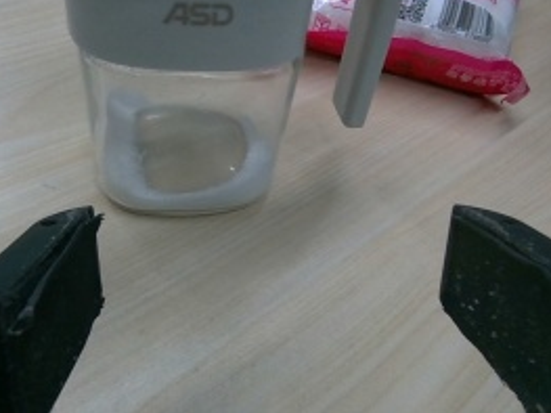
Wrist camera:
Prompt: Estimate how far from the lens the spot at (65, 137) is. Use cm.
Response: 19.1 cm

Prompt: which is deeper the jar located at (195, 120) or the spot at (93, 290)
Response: the jar located at (195, 120)

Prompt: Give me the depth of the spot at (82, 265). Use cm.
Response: 8.4 cm

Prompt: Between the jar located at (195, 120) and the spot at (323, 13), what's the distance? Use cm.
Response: 13.7 cm

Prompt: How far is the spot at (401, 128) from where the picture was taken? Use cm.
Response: 24.2 cm

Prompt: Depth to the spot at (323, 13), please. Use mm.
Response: 250 mm

